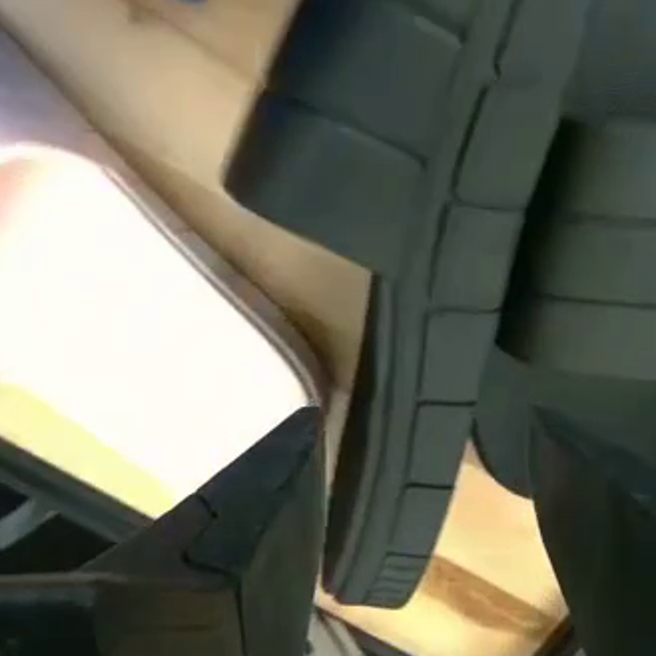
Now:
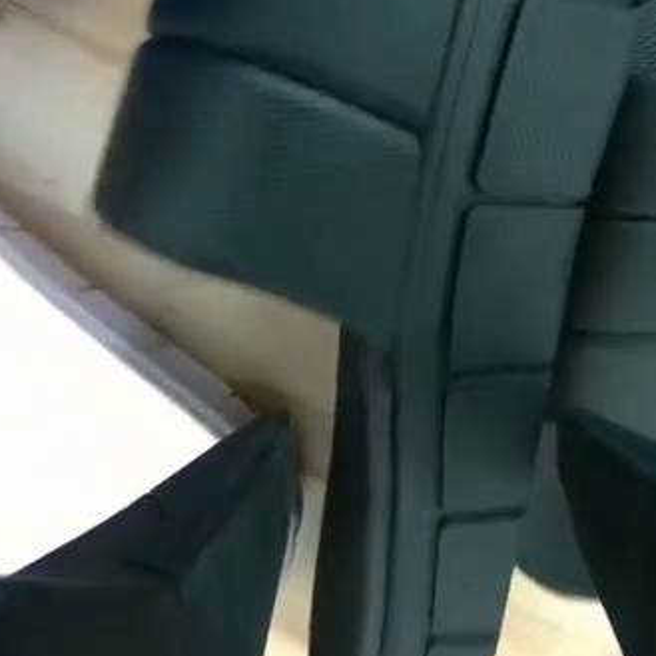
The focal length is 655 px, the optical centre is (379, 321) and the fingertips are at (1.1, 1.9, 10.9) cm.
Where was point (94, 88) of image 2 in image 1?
[203, 78]
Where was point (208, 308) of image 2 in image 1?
[269, 248]
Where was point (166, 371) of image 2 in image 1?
[238, 295]
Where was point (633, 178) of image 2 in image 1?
[564, 189]
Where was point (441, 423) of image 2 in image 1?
[424, 341]
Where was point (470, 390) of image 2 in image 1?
[443, 320]
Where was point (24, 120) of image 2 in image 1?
[152, 101]
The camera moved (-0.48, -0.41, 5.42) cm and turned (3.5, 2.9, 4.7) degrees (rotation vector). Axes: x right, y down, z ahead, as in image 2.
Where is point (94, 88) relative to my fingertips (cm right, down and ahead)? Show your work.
In image 1: (203, 78)
Lens distortion: small
Without the rotation = (203, 78) rotated by (-3.5, -2.9, -4.7) degrees = (153, 136)
Disparity in x = 153 - 94 = 59 px
Pixels from centre = 153 - 379 = -226 px
Depth = (focal length * move right - pixels from centre * move ahead) / disparity = (655 * (-0.48) - (-226) * 5.42) / 59 = (-314.4 - (-1224.92)) / 59 = 910.52 / 59 = 15.4 cm
Right of the camera = (x - centre x) * depth / focal length = (94 - 379) * 15.4 / 655 = -6.7 cm
Down from the camera = (y - centre y) * depth / focal length = (88 - 321) * 15.4 / 655 = -5.5 cm
From the fingertips = (right, down, depth) - fingertips = (-6.7, -5.5, 15.4) - (1.1, 1.9, 10.9) = (-7.8, -7.4, 4.5) cm
Between the fingers? no
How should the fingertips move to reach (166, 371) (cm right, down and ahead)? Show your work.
In image 1: (238, 295)
Lens distortion: small
Without the rotation = (238, 295) rotated by (-3.5, -2.9, -4.7) degrees = (203, 348)
Disparity in x = 203 - 166 = 37 px
Pixels from centre = 203 - 379 = -176 px
Depth = (focal length * move right - pixels from centre * move ahead) / disparity = (655 * (-0.48) - (-176) * 5.42) / 37 = (-314.4 - (-953.92)) / 37 = 639.52 / 37 = 17.3 cm
Right of the camera = (x - centre x) * depth / focal length = (166 - 379) * 17.3 / 655 = -5.6 cm
Down from the camera = (y - centre y) * depth / focal length = (371 - 321) * 17.3 / 655 = 1.3 cm
From the fingertips = (right, down, depth) - fingertips = (-5.6, 1.3, 17.3) - (1.1, 1.9, 10.9) = (-6.7, -0.6, 6.4) cm
Between the fingers? no
